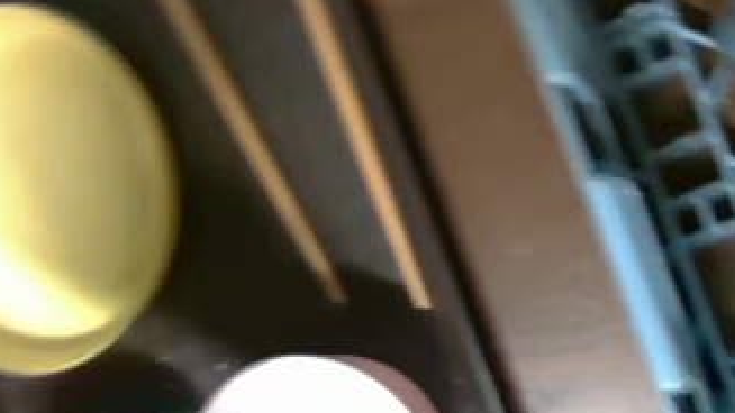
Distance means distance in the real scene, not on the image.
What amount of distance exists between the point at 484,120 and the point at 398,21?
0.194ft

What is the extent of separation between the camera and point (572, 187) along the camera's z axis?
0.302 meters

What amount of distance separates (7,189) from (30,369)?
0.318 feet

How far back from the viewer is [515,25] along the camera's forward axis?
0.310 meters

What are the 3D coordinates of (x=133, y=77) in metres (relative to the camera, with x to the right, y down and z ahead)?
(-0.112, -0.063, 0.387)

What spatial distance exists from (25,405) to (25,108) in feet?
0.533

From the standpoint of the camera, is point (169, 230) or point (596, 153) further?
point (169, 230)

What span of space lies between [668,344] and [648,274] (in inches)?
0.82

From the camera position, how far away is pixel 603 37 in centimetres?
27.8

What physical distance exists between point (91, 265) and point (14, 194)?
0.197 feet

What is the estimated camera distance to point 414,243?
0.329 m

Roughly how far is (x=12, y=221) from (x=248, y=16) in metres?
0.178

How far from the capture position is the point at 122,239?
39.6cm

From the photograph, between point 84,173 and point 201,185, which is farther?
point 84,173

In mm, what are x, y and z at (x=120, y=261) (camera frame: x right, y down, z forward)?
(-124, 29, 397)

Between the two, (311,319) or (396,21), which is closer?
(396,21)

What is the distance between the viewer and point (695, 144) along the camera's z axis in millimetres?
269

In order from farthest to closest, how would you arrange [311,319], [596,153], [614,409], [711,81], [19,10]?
[19,10]
[311,319]
[614,409]
[711,81]
[596,153]

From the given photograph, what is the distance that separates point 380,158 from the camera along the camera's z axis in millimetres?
333

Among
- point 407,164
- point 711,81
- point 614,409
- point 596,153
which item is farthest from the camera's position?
point 407,164

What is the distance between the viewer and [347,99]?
338 millimetres

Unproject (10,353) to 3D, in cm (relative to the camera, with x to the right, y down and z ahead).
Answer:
(-18.7, 7.9, 41.7)

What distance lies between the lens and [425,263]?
1.073 ft
